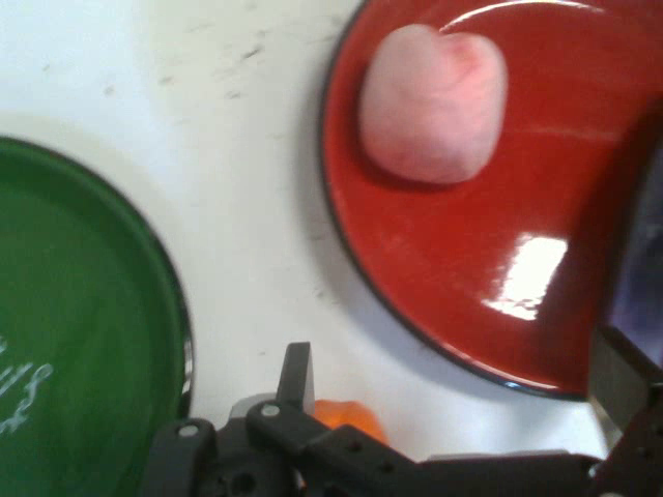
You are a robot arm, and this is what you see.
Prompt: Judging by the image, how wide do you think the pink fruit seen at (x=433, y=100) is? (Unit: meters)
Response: Approximately 0.066 m.

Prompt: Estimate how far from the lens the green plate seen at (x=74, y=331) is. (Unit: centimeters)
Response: It's roughly 29.8 cm from the lens.

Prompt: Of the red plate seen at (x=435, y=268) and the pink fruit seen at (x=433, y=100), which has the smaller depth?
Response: I'd say the pink fruit.

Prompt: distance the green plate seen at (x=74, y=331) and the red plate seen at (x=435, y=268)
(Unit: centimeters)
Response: Close to 17.6 cm.

